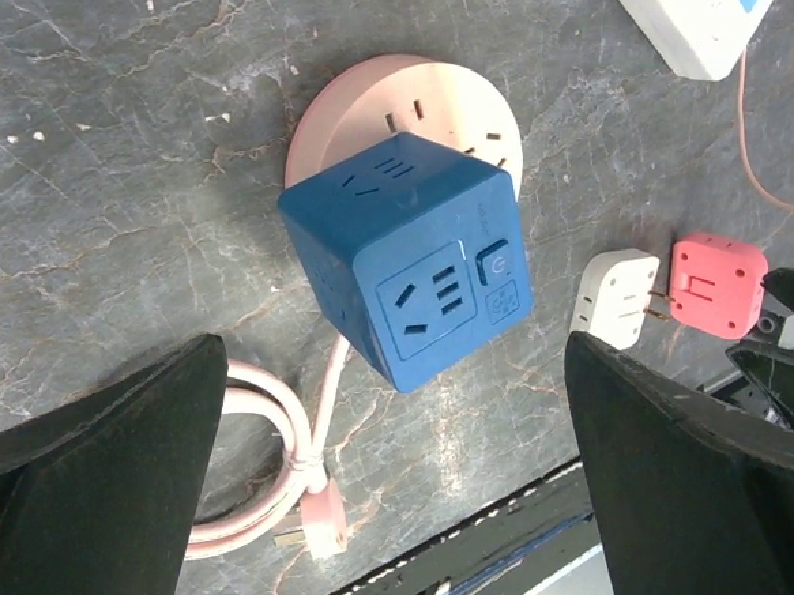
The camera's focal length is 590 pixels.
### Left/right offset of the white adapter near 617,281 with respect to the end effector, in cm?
Estimate: 13.4 cm to the right.

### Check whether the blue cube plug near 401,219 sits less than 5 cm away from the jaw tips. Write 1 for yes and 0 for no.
1

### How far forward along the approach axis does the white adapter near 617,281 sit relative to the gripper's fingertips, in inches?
About 5.5 in.

